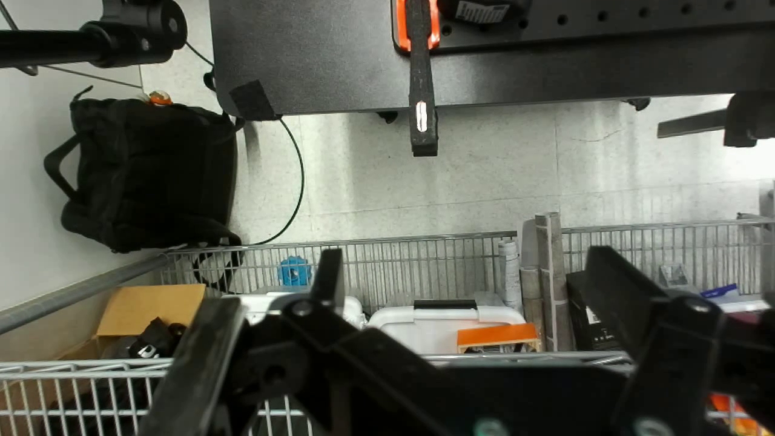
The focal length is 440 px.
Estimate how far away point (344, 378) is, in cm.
9.1
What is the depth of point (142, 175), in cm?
79.5
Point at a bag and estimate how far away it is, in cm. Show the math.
Pixel: (149, 201)
Edge pixels: (141, 248), (144, 102)
Span in pixels = sqrt((144 - 141)^2 + (248 - 102)^2) = 146 px
Real span: about 27.3 cm
Distance from the camera = focal length * real span / span in pixels = 440 * 27.3 / 146 = 82.3 cm
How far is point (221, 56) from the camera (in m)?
0.33
